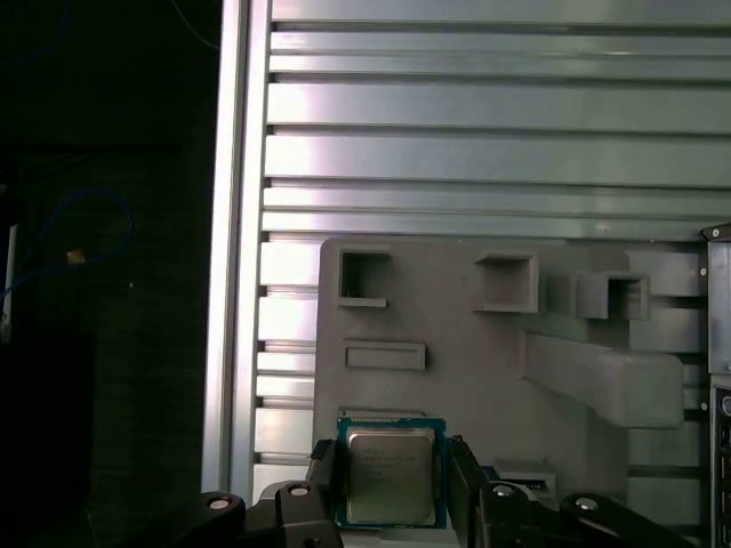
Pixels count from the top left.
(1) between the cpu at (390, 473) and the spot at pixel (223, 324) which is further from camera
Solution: the spot at pixel (223, 324)
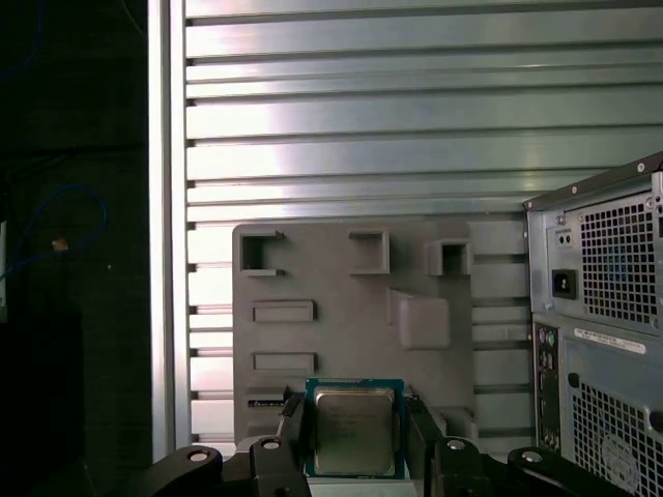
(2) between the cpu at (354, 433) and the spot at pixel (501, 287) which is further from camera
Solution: the spot at pixel (501, 287)
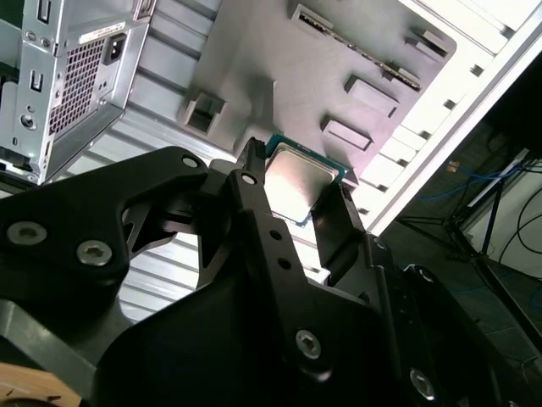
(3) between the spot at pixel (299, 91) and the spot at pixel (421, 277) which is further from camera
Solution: the spot at pixel (299, 91)
